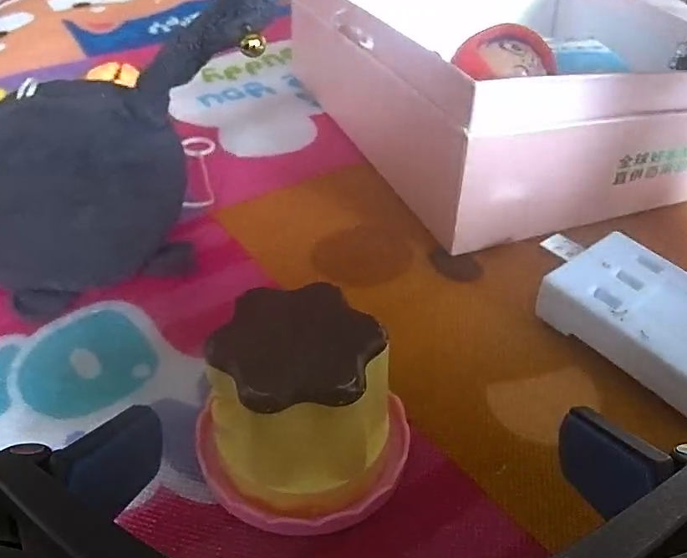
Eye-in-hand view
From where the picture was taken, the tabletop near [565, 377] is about 183 mm away.
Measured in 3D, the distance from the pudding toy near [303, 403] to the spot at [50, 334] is 110 mm.
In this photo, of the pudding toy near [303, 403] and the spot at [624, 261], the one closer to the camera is the pudding toy near [303, 403].
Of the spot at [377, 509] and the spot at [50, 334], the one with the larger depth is the spot at [50, 334].
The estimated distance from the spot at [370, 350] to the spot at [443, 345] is 68 mm.
